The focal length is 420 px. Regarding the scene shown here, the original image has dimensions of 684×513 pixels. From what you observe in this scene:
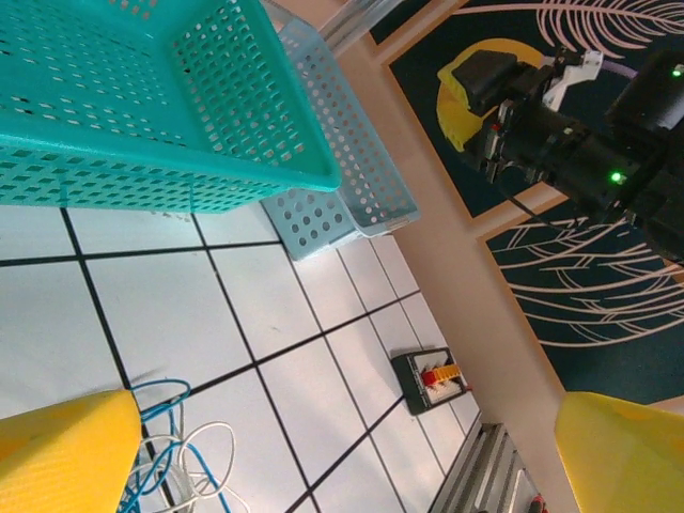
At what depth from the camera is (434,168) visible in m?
0.710

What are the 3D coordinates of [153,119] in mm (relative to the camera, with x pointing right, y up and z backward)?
(-157, 118, -353)

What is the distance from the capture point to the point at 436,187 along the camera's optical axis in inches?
28.00

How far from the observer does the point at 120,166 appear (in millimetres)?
208

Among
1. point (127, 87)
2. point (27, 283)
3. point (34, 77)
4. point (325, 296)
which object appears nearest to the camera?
point (27, 283)

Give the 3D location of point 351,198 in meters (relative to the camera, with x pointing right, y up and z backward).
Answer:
(0.015, 0.084, -0.589)

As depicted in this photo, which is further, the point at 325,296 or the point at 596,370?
the point at 596,370

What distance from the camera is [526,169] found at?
15.13 inches

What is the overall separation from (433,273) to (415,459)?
0.350 m

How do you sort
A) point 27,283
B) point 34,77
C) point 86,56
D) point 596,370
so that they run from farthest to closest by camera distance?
point 596,370 → point 86,56 → point 34,77 → point 27,283

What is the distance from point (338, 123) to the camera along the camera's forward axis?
1.901 ft

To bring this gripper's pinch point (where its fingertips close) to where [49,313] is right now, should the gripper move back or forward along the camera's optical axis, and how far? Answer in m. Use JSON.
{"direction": "forward", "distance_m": 0.130}

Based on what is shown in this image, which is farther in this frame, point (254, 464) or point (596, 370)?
point (596, 370)

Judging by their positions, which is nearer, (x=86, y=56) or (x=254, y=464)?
(x=254, y=464)

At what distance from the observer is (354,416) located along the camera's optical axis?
1.275ft

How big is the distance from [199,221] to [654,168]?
14.24 inches

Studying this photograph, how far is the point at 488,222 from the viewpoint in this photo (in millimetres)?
675

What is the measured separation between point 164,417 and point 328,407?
0.509ft

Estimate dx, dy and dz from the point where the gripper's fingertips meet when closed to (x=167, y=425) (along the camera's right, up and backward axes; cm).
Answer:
(-10.3, -6.4, -15.3)

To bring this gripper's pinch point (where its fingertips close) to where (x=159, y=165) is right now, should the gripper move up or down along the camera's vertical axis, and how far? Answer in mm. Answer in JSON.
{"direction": "up", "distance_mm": 77}

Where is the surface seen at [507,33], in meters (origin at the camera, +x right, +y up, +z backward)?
(0.256, 0.346, -0.643)

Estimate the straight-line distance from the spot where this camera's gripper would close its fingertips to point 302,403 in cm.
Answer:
26.6

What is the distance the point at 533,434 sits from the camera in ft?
2.173

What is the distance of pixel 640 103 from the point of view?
32.5cm

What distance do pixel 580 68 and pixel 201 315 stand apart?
1.329 feet

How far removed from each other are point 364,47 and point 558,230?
457 millimetres

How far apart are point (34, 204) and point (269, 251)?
0.656ft
